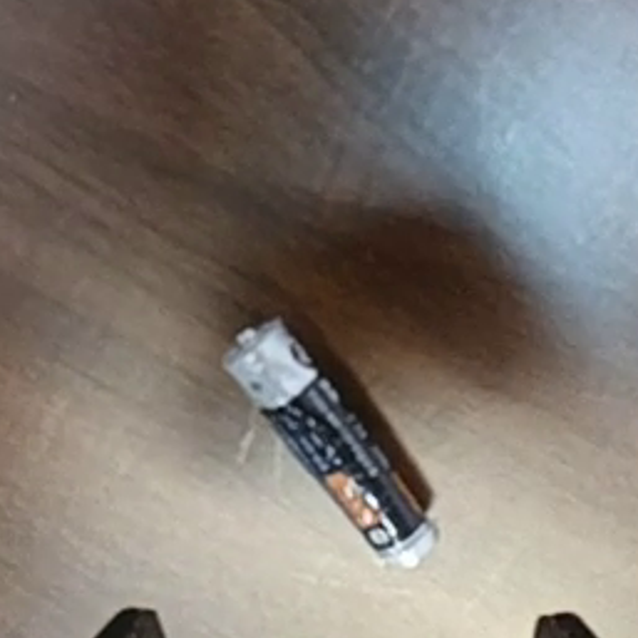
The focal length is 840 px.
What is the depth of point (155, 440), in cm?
12.3
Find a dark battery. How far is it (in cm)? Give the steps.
Position in the image: (331, 445)
Endpoints: (303, 467), (361, 424)
Apparent size = sqrt((361 - 303)^2 + (467 - 424)^2) = 72 px
Actual size ≈ 1.0 cm
Depth = focal length * actual size / apparent size = 840 * 1.0 / 72 = 11.7 cm
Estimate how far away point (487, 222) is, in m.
0.116
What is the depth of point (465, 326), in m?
0.119
